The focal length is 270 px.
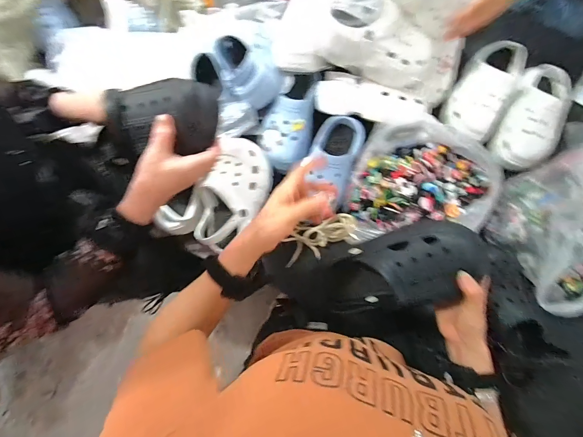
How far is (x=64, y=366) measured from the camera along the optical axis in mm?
1322

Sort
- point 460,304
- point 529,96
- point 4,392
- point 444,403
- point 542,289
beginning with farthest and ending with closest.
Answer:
point 4,392 > point 529,96 > point 542,289 > point 460,304 > point 444,403

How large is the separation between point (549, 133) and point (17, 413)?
2.23 m

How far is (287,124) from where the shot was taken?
593 mm

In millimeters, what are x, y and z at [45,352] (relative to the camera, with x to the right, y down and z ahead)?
(-1175, 637, 1300)

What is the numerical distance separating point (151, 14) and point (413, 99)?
0.75m

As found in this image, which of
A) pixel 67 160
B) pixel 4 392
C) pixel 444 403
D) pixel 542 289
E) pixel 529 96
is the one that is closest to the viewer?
pixel 444 403

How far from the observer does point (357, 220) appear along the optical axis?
595 mm

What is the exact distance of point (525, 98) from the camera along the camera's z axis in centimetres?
61.9

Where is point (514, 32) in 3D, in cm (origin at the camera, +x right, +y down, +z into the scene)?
(67.6, -56.4, 82.6)

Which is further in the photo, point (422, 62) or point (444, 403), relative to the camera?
point (422, 62)

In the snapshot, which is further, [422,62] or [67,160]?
[422,62]

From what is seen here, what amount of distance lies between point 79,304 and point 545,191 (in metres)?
0.87

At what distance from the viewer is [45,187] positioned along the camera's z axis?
427 millimetres

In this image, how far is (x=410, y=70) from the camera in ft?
1.78

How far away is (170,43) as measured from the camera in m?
0.71

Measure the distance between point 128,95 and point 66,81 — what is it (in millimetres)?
460

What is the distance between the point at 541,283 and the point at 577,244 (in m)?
0.10

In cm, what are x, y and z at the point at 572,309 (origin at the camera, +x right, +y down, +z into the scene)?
(54.9, 17.9, 53.3)

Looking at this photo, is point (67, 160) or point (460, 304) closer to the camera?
point (460, 304)

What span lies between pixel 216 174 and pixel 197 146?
0.495 feet

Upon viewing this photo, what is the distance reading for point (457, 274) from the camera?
368 millimetres

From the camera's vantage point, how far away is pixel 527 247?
55.9 centimetres
